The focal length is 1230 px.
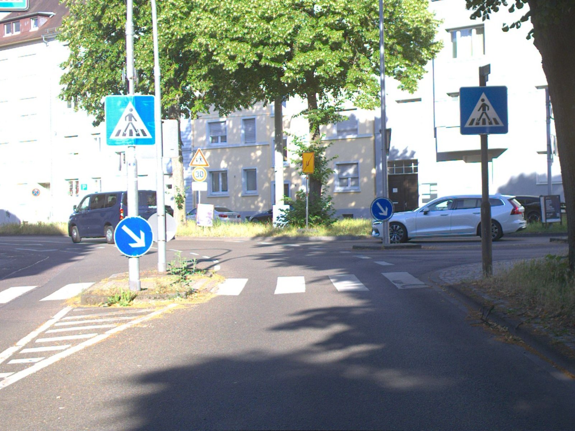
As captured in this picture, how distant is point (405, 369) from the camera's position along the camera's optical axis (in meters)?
10.9

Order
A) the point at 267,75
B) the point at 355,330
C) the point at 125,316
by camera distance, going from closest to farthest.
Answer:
the point at 355,330
the point at 125,316
the point at 267,75

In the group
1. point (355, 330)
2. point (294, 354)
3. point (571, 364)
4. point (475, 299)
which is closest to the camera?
point (571, 364)

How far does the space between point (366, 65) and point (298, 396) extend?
3606cm

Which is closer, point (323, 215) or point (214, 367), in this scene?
point (214, 367)

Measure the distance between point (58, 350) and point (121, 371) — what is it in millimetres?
1776

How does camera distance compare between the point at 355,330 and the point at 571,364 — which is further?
the point at 355,330

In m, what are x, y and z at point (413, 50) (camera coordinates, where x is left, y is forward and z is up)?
(-4.57, 44.70, 5.98)

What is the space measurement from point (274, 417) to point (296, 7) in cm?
3671

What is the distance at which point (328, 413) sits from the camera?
8751 millimetres

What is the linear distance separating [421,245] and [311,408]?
23.9 m

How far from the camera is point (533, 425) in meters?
8.29

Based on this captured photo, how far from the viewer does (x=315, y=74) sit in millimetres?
45394

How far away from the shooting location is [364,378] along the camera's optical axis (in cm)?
1044

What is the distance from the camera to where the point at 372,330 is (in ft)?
45.3

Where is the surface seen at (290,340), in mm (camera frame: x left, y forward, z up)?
(-36, 13110, -1319)

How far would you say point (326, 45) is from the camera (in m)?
43.9

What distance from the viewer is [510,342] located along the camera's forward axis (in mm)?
12608

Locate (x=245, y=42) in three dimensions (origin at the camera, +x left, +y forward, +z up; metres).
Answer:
(1.48, 42.91, 5.99)

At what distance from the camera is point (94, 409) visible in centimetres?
891

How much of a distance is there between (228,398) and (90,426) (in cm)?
152

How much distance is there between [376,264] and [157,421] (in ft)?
58.5

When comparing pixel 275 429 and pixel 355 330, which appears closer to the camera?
pixel 275 429
